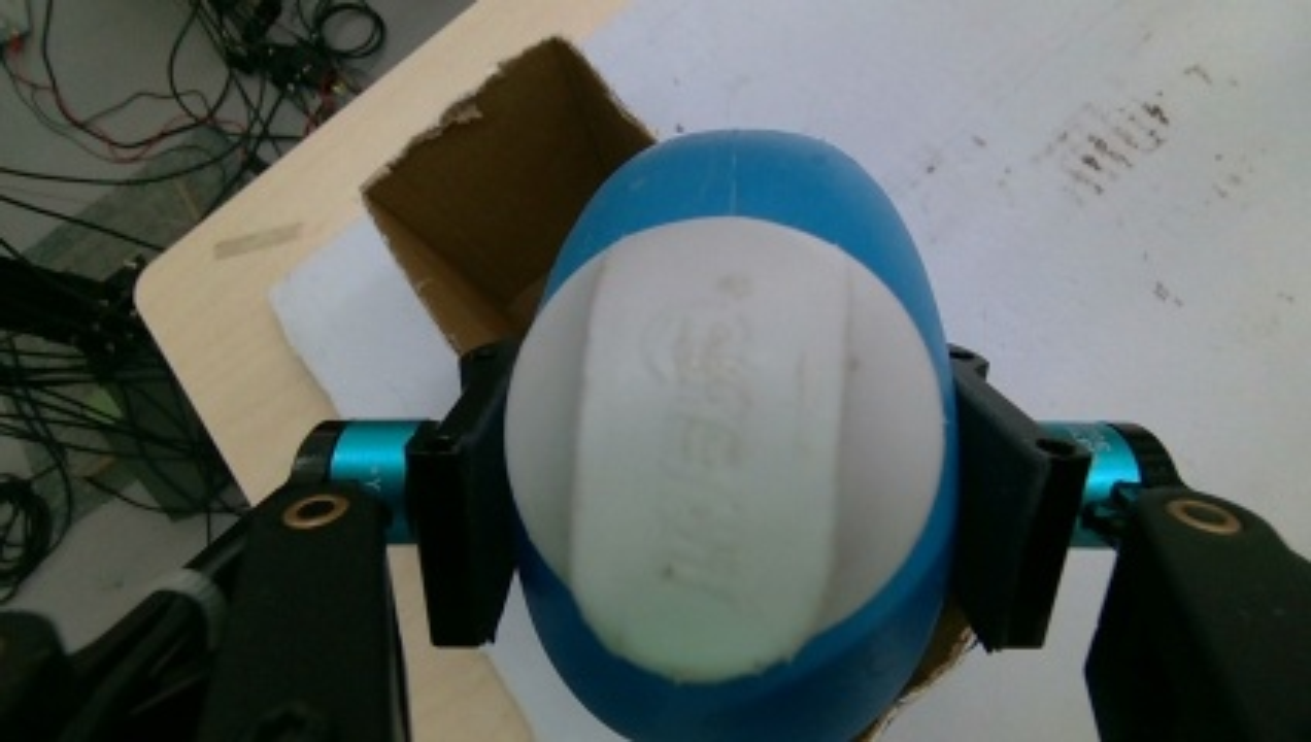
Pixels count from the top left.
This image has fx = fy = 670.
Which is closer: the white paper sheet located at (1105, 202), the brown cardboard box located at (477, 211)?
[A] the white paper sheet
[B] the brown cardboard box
[B] the brown cardboard box

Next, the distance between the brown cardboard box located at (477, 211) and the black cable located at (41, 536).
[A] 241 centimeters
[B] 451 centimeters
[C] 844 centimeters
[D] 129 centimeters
[D] 129 centimeters

